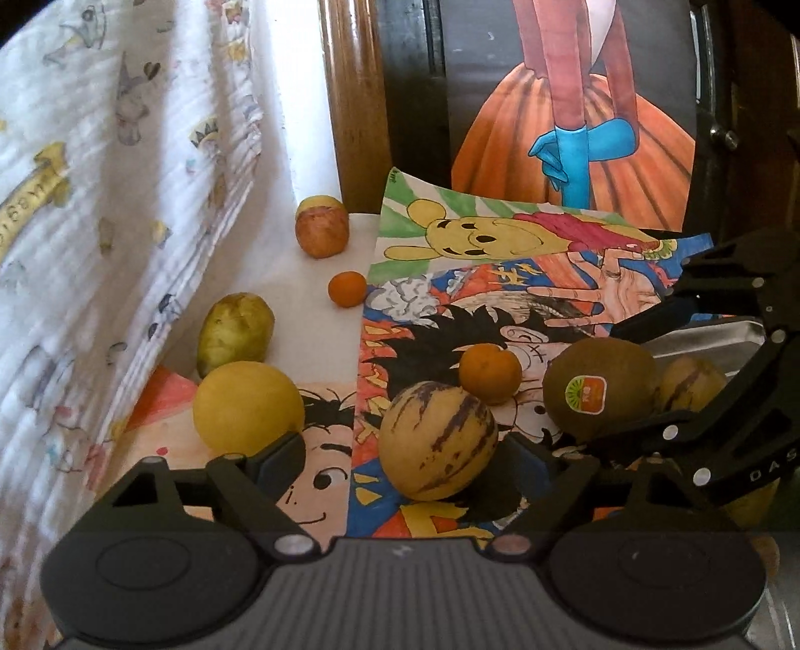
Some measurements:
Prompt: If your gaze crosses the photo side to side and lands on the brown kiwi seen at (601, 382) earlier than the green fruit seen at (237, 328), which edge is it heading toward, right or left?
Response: Left.

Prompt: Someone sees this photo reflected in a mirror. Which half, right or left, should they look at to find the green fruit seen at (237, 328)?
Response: Right.

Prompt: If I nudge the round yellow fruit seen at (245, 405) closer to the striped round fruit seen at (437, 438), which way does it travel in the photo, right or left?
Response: Right.

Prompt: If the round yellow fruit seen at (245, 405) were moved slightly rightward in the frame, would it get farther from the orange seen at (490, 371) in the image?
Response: No.

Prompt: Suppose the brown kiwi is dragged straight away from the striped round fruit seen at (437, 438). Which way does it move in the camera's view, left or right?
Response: Right.

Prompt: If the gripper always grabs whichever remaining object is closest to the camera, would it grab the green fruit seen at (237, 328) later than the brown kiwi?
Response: Yes.

